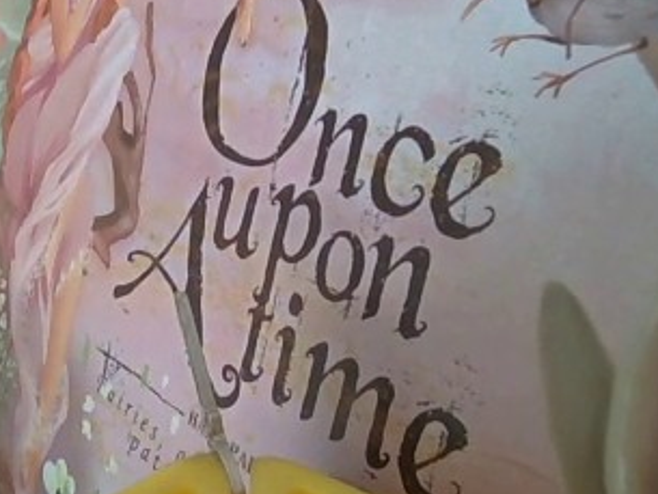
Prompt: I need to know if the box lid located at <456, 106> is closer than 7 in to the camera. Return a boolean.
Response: true

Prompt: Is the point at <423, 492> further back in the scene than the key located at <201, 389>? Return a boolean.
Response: false

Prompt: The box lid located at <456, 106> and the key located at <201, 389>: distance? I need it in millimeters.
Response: I get 54 mm.

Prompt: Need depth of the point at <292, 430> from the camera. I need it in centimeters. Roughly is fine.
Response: The point at <292, 430> sits about 11 cm away.

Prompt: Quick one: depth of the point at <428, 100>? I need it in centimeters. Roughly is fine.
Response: It's 10 cm away.

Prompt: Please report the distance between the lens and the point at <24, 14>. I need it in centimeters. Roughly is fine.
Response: 17 cm.

